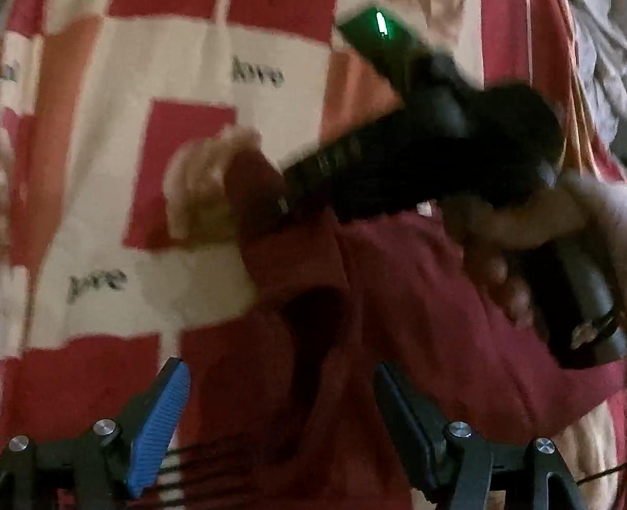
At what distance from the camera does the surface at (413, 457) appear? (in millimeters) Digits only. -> 69
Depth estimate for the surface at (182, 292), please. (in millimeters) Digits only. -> 208
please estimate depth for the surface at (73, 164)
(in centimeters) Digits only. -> 22.0
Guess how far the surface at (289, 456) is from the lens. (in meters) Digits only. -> 0.135
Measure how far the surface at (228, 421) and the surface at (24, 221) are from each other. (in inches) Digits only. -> 9.6
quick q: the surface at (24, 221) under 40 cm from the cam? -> yes
